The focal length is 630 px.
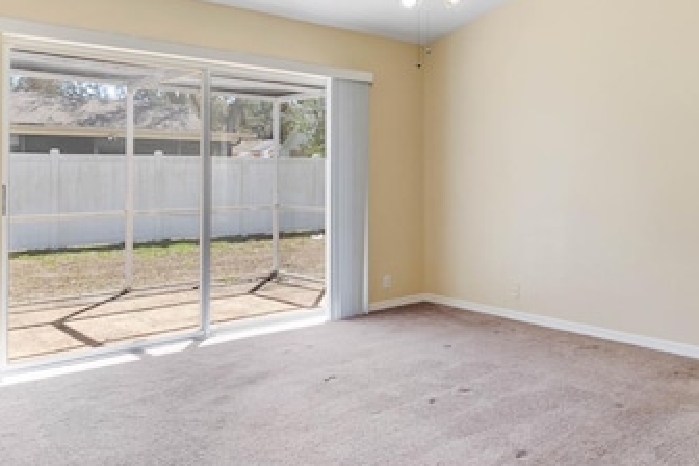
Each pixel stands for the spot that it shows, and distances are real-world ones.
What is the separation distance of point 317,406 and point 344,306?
2205 mm

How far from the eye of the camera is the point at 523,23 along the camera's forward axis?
5.29 m

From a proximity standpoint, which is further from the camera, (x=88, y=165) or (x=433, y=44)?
(x=433, y=44)

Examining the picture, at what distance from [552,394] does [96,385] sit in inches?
113

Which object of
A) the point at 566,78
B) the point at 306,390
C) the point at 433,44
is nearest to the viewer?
the point at 306,390

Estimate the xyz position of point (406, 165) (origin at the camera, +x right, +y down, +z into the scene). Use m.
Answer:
(0.60, -0.69, 6.39)

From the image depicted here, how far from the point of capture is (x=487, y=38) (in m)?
5.65

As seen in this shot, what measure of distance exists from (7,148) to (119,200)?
987 mm

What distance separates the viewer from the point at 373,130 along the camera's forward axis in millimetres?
6138

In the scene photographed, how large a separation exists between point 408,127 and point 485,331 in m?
2.26

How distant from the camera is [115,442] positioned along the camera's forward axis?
11.6 ft

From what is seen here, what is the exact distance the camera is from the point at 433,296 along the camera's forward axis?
6.57 metres

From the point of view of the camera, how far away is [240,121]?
18.6 ft

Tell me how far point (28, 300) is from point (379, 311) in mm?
2879

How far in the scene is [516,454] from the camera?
3.04m

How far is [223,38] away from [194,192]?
4.17ft

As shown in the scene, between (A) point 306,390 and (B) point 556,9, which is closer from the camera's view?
(A) point 306,390

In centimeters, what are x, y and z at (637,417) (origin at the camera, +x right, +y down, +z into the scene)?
(159, 102, 335)

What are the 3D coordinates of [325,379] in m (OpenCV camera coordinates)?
(-0.12, 0.94, 4.32)

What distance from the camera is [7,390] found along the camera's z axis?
4.47m

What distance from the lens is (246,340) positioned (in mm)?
5434

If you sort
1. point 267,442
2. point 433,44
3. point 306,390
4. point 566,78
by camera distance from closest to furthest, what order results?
point 267,442 → point 306,390 → point 566,78 → point 433,44

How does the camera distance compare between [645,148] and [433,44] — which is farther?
[433,44]
